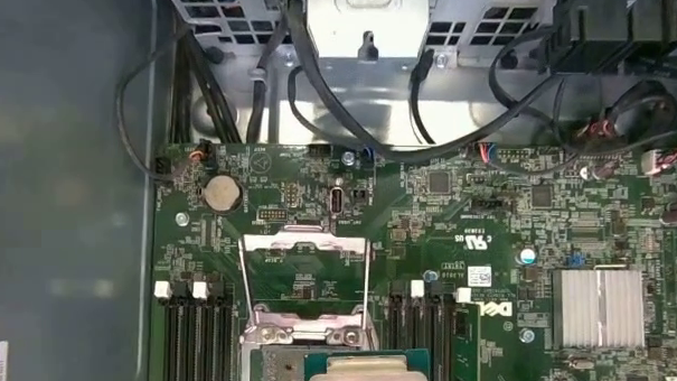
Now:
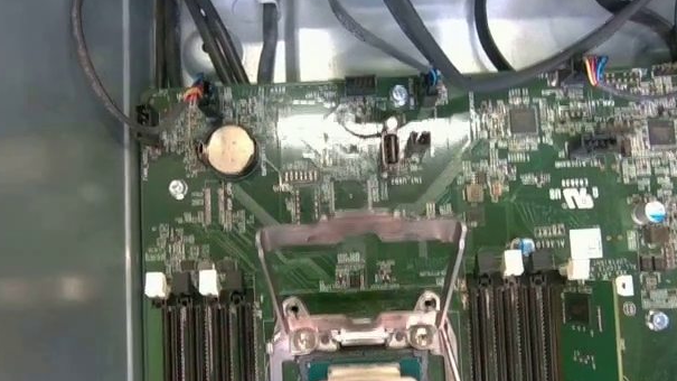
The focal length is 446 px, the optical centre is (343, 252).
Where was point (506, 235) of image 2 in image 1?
[420, 267]
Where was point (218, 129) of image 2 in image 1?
[214, 177]
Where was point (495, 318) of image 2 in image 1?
[406, 327]
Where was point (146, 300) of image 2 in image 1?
[154, 299]
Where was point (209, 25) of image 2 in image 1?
[212, 95]
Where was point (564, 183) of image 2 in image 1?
[466, 230]
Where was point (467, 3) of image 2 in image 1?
[408, 89]
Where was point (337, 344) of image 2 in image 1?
[291, 338]
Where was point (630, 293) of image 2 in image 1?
[509, 314]
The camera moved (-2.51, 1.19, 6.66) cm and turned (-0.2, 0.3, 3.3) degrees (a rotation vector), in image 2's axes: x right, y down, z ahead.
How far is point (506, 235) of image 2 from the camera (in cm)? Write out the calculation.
Match in image 1: (420, 267)
Lens distortion: small
With the camera's turn undone = (420, 267) rotated by (0.2, -0.3, -3.3) degrees = (418, 261)
Parallax in x = 418 − 506 = -88 px
Pixels from centre = 418 − 343 = 75 px
Depth = (focal length × move right − pixels from centre × move ahead) / parallax = (446 × (-2.51) − 75 × 6.66) / (-88) = (-1119.46 − 499.5) / (-88) = -1618.96 / (-88) = 18.4 cm
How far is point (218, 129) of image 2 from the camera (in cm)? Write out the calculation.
Match in image 1: (214, 177)
Lens distortion: small
With the camera's turn undone = (214, 177) rotated by (0.2, -0.3, -3.3) degrees = (207, 183)
Parallax in y = 183 − 129 = 54 px
Pixels from centre = 183 − 252 = -69 px
Depth = (focal length × move down − pixels from centre × move ahead) / parallax = (446 × 1.19 − (-69) × 6.66) / 54 = (530.74 − (-459.54)) / 54 = 990.28 / 54 = 18.3 cm
